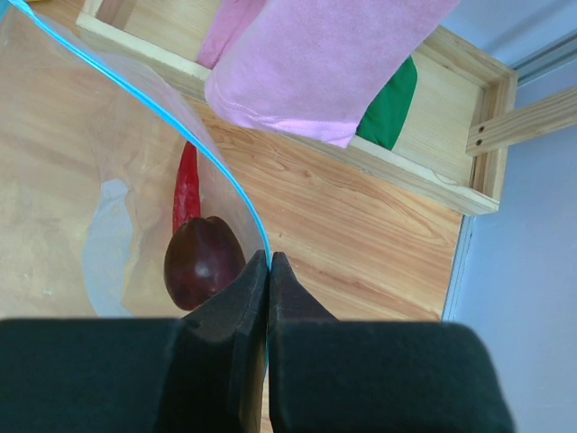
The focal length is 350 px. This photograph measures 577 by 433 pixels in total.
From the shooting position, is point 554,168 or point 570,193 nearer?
point 570,193

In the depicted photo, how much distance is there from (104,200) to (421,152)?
0.43 metres

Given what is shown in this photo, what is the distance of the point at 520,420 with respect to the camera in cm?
42.2

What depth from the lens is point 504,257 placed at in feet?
1.72

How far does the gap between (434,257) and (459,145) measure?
0.607 feet

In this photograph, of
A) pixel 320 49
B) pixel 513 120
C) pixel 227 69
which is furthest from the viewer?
pixel 513 120

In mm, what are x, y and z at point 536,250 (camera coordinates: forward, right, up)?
(484, 350, -50)

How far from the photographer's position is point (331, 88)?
20.0 centimetres

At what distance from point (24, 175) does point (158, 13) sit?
0.779ft

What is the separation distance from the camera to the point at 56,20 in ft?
1.24

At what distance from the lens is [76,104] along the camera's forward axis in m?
0.38

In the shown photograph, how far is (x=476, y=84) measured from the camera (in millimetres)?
579

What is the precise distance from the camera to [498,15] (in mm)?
549

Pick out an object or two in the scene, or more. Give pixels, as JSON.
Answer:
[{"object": "blue-green zipper", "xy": [161, 113]}, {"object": "dark purple fruit", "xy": [204, 261]}, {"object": "red chili", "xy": [187, 189]}]

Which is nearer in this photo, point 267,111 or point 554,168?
point 267,111

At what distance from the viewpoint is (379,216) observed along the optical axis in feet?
1.60

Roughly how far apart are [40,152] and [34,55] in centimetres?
10.4

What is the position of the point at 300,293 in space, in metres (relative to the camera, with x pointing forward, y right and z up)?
(0.096, 0.004, -0.022)
